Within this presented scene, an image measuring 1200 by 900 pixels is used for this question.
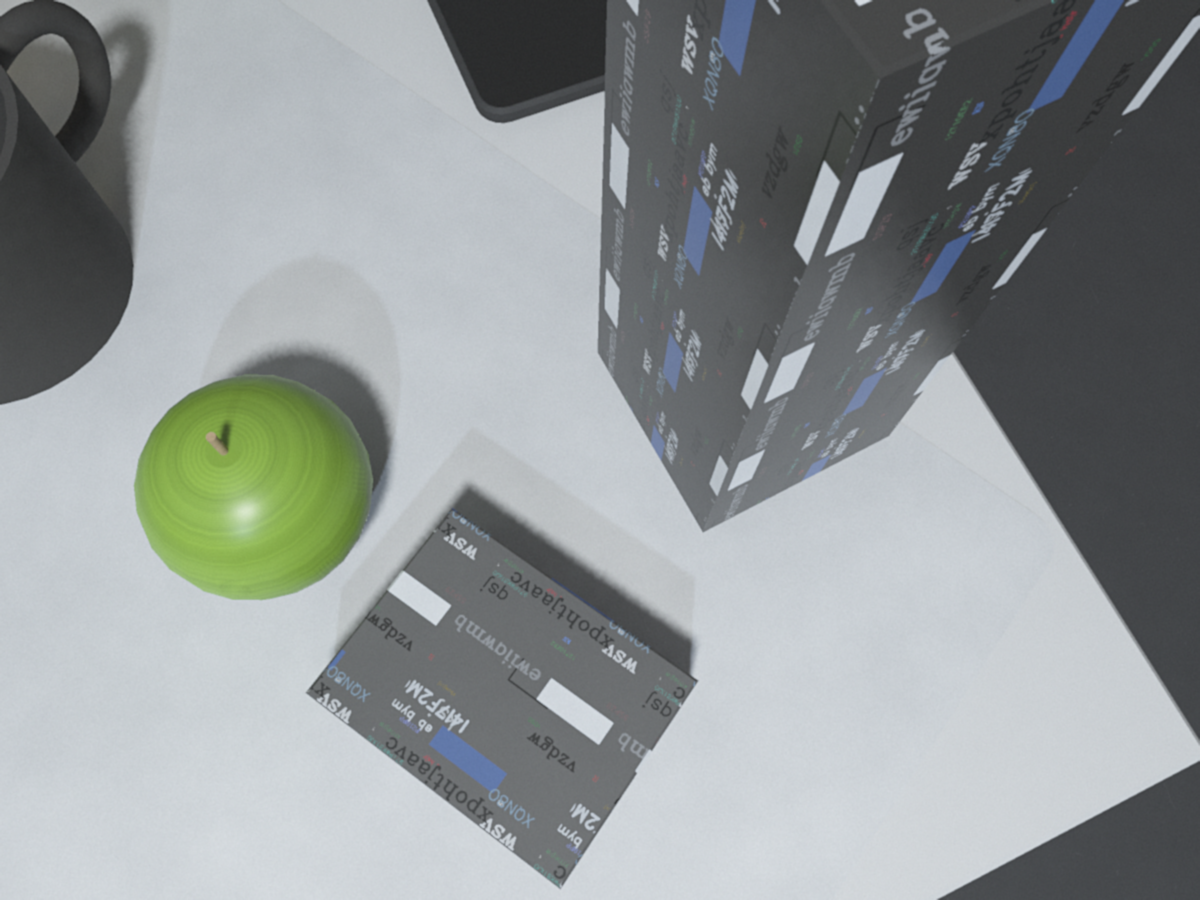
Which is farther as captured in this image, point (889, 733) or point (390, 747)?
point (889, 733)

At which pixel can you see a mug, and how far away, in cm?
[54, 217], 30.3 cm

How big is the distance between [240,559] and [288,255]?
0.13m

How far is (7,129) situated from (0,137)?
7.2 cm

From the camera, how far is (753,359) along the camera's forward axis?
0.22m

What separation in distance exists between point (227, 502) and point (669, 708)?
0.421 ft

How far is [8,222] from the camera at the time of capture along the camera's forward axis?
0.934 ft

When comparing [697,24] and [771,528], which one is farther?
[771,528]

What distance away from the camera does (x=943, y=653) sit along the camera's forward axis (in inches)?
12.39

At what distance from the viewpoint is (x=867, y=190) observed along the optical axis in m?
0.16

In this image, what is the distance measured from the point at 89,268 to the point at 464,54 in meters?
0.15

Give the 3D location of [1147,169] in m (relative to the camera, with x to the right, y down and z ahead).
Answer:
(0.647, -0.331, 1.227)

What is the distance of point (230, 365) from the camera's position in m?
0.34

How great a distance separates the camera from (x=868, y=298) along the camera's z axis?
0.673 feet

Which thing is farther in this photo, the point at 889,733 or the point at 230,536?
the point at 889,733

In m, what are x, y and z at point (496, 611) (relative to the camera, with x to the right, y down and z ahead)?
(-0.029, 0.045, 0.288)

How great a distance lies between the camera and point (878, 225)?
6.85 inches

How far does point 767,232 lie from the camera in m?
0.18
